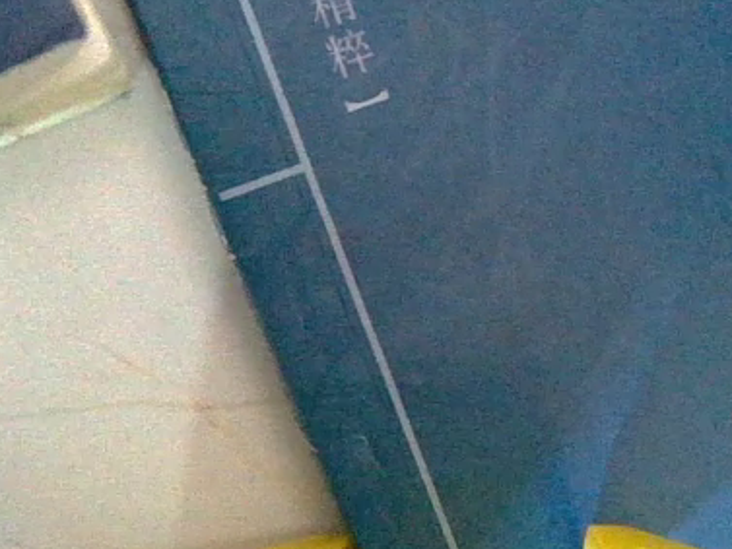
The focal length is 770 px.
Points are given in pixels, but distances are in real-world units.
How far would I have to move to get from the spot at pixel (408, 179) to the spot at pixel (274, 255) in a straight line? Answer: about 1.6 centimetres
How far would I have to move to get from the spot at pixel (352, 511) to the spot at pixel (299, 177) in a straight line? Answer: about 3.7 centimetres
How far would I have to move to get from the spot at pixel (268, 210) to the spot at pixel (665, 443) in a straight line? Answer: about 5.5 centimetres
Camera distance of the spot at pixel (352, 511)? Answer: about 8.5 centimetres
Check: the spot at pixel (228, 414) nearer than 11 centimetres to camera? Return a boolean. Answer: true
how far away is the spot at pixel (299, 177) from the camera in this shot Answer: about 7.7 centimetres
distance from camera to the spot at pixel (274, 255)? Answer: about 7.8 centimetres
